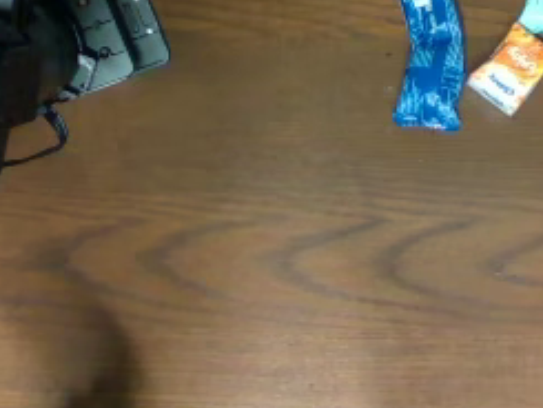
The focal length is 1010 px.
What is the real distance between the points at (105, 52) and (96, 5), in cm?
2.7
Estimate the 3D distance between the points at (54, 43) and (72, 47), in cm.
3.7
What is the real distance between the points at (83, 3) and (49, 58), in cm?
8.3
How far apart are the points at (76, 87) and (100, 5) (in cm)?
4.9
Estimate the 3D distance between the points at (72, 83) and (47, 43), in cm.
8.1
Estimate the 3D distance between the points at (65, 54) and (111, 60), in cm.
4.7
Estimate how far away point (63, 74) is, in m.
0.535
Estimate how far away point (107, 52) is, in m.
0.578
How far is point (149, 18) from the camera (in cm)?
59.7
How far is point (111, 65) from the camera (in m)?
0.579
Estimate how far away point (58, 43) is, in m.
0.522
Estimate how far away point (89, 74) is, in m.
0.578
